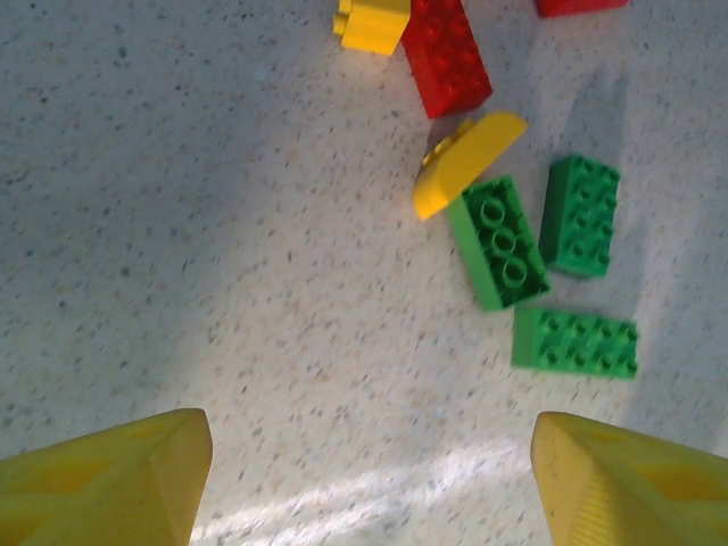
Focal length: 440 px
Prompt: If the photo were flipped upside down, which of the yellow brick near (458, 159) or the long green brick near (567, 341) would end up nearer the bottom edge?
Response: The yellow brick

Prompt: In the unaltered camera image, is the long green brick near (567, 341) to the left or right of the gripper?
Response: Right

